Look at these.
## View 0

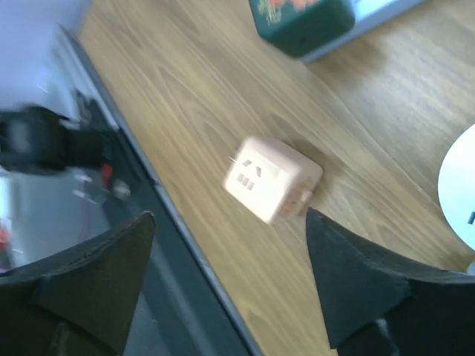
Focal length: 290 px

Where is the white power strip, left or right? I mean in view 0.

right

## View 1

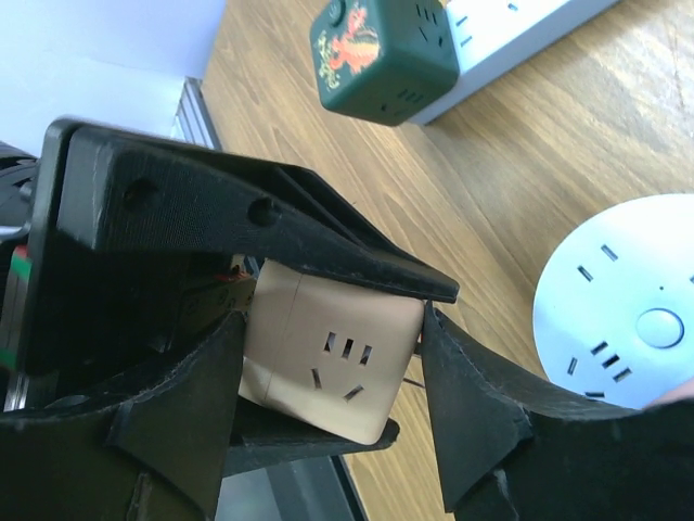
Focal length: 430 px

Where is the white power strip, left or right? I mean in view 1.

right

